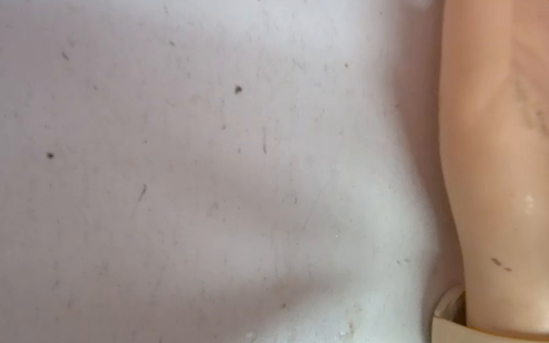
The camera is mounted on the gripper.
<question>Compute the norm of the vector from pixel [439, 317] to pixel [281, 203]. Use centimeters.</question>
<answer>7</answer>
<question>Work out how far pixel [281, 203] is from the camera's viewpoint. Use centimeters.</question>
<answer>11</answer>
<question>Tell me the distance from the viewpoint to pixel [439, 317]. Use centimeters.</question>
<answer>13</answer>
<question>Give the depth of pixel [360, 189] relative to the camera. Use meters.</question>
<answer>0.12</answer>
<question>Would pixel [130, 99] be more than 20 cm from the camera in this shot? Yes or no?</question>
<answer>No</answer>
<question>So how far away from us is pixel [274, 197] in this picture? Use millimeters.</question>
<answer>111</answer>
